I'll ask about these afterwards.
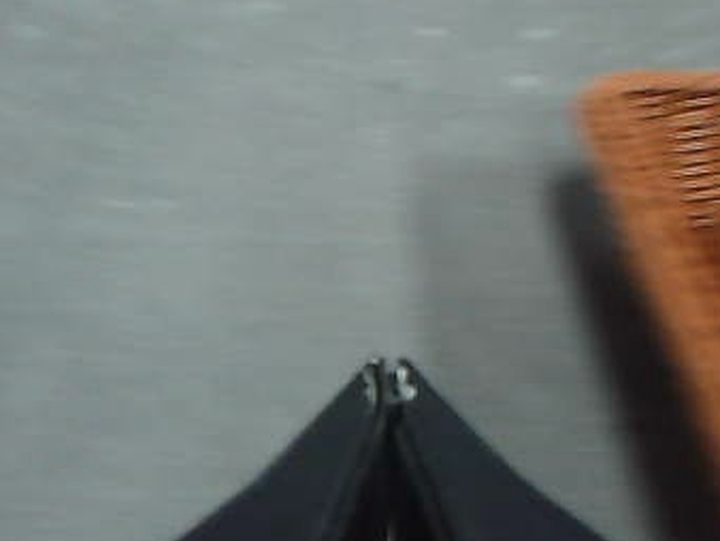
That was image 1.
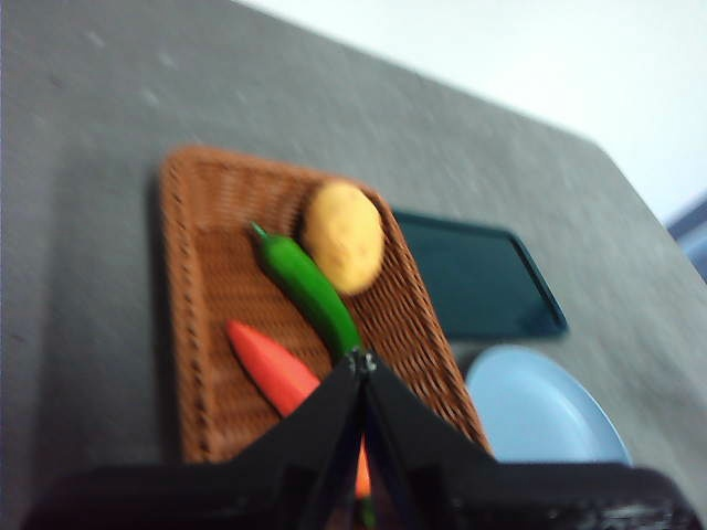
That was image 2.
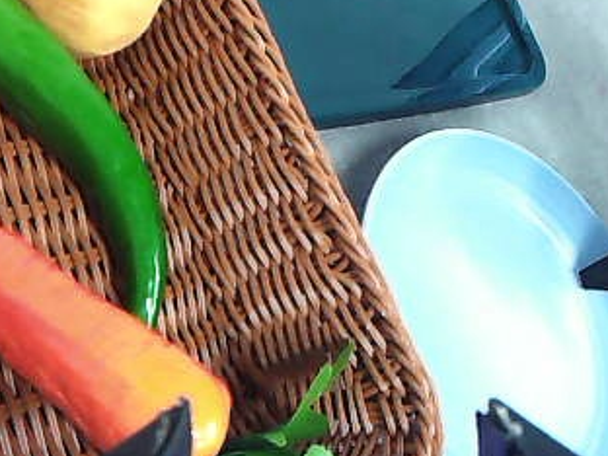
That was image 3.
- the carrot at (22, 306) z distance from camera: 26 centimeters.
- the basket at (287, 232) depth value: 33 centimeters.
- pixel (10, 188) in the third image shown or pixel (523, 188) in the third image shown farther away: Pixel (523, 188) in the third image shown.
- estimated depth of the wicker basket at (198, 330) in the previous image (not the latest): 28 centimeters.
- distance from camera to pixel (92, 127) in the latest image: 31 centimeters.
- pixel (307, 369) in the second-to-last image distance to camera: 33 centimeters.
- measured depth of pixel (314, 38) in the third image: 45 centimeters.
